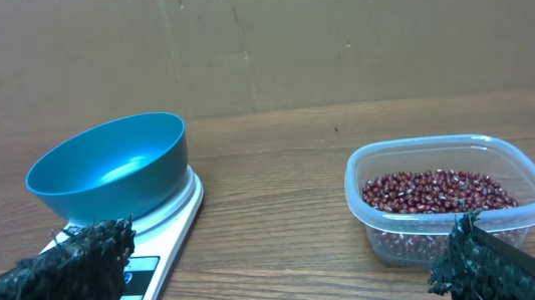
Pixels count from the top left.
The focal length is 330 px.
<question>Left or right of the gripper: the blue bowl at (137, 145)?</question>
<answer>Easy: left.</answer>
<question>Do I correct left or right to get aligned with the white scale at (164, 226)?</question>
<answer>From what I can see, left.</answer>
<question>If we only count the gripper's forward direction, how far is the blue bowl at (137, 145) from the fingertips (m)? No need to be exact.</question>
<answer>Estimated 0.31 m.</answer>
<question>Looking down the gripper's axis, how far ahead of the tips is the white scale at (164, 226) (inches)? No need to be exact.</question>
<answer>8 in.</answer>
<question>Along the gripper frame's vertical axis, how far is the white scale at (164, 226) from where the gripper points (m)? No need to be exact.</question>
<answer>It's 0.18 m down in the gripper's frame.</answer>
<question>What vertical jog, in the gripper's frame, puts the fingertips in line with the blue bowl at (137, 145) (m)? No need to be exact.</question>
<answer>Move the gripper 0.15 m down.</answer>
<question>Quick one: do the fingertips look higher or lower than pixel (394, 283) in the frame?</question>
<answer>In the frame, the fingertips appear higher than pixel (394, 283).</answer>
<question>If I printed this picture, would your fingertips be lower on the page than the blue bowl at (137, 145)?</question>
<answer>Yes.</answer>
